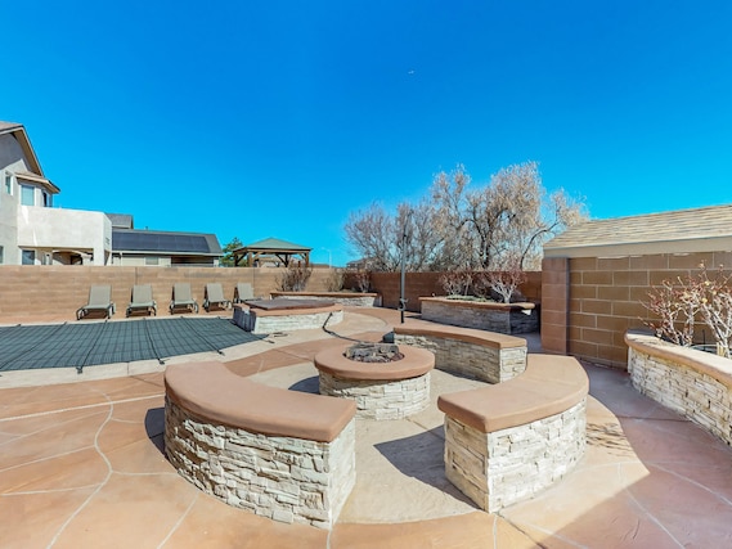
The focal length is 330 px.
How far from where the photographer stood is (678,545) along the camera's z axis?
2.02m

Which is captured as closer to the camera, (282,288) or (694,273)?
(694,273)

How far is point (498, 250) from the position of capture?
15832mm

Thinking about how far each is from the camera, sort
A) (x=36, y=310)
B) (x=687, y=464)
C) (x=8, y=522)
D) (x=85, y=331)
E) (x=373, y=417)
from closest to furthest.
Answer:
(x=8, y=522), (x=687, y=464), (x=373, y=417), (x=85, y=331), (x=36, y=310)

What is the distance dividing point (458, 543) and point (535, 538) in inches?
19.8

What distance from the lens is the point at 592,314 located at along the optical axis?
622cm

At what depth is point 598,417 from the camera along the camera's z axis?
386 centimetres

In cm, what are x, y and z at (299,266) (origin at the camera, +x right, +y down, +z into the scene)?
(-339, -38, 1638)

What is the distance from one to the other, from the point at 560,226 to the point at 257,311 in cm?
1514

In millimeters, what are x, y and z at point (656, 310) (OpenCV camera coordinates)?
(4530, 564, 5163)

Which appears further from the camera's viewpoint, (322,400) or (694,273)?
(694,273)

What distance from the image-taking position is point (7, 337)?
7.81 metres

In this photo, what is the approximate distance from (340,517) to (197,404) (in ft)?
4.47

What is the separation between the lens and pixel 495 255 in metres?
15.8

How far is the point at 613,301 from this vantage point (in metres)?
5.96

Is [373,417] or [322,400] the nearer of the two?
[322,400]

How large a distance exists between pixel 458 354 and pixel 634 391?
101 inches

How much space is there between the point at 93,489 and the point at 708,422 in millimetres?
5879

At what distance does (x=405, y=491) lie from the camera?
8.60 feet

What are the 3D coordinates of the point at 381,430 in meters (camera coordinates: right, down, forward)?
(0.18, 1.84, 3.84)

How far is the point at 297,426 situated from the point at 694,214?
7.47 meters

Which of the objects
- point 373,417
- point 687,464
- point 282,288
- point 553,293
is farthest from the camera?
point 282,288

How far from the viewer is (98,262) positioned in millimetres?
15652
